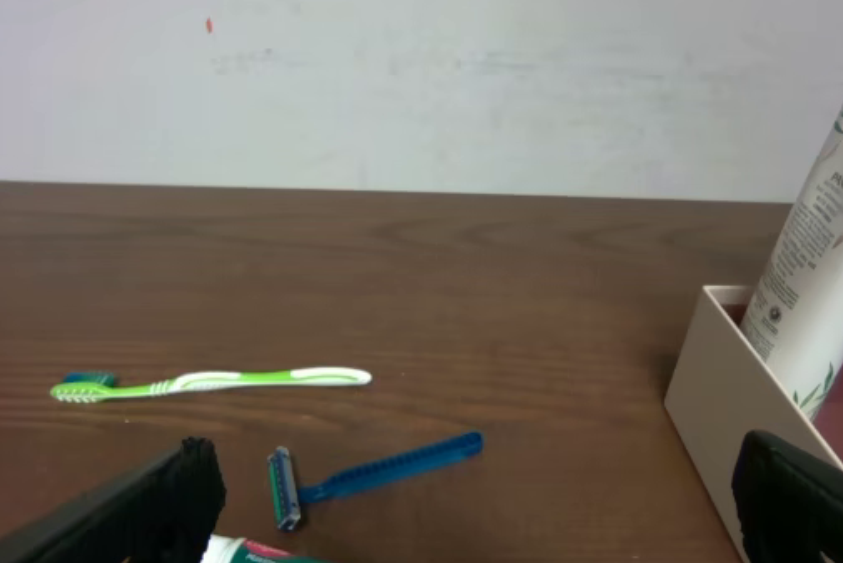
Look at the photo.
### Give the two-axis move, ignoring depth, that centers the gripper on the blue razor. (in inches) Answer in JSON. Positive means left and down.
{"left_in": 2.1, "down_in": 6.1}

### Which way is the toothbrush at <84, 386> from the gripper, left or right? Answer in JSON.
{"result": "left"}

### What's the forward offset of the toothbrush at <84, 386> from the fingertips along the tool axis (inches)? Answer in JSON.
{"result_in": 7.6}

